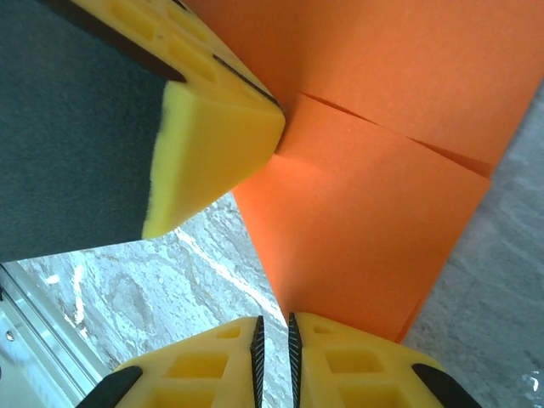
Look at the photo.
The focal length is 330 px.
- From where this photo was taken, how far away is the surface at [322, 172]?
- Somewhere near 8.4 centimetres.
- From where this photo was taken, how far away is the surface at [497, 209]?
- Somewhere near 6.5 centimetres.
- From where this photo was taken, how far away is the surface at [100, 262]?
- Somewhere near 16.8 centimetres.
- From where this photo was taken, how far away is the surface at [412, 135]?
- Somewhere near 7.0 centimetres.
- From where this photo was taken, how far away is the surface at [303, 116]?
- Somewhere near 8.3 centimetres.
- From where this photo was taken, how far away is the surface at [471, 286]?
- Somewhere near 7.2 centimetres.
